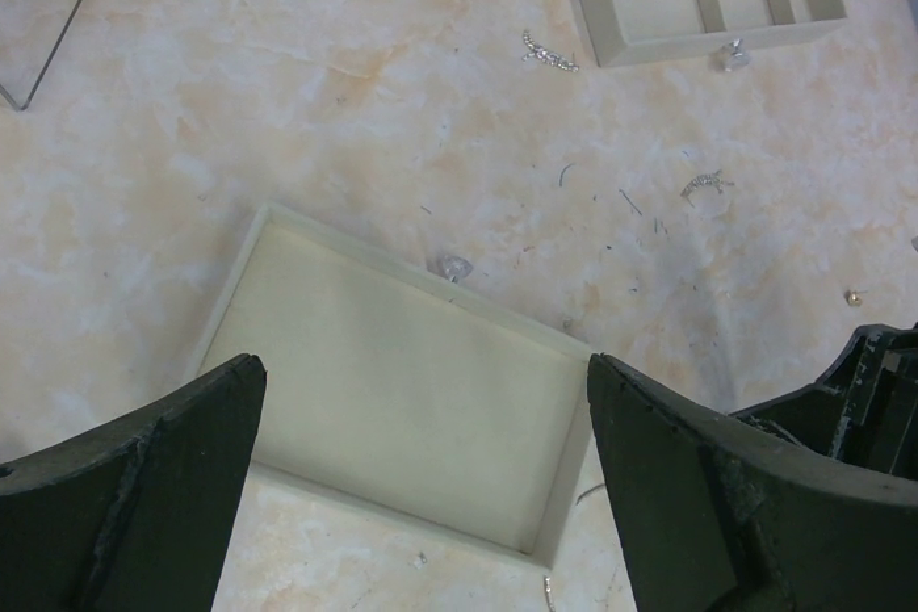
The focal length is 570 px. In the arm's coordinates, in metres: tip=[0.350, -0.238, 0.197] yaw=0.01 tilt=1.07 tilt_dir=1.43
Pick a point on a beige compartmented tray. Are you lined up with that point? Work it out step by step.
Beige compartmented tray: at (427, 427)
Spot straight below the gripper: (333, 386)
Gap right in the picture ≈ 0.056 m
Gap up in the picture ≈ -0.023 m
Picture right, in the arm's axes = (cos(yaw), sin(yaw)) = (cos(0.01), sin(0.01)) = (1.000, 0.010)
Picture up, in the arm's axes = (-sin(yaw), cos(yaw)) = (-0.010, 1.000)
Move = gap right * picture right + gap up * picture up = 0.056 * (1.000, 0.010) + (-0.023) * (-0.010, 1.000) = (0.056, -0.022) m
Goal = tip + move = (0.350, -0.238) + (0.056, -0.022) = (0.406, -0.260) m
Length of the move = sqrt(0.056^2 + (-0.022)^2) = 0.060 m
Lined up (within 0.02 m)? 0.060 >= 0.02, so no
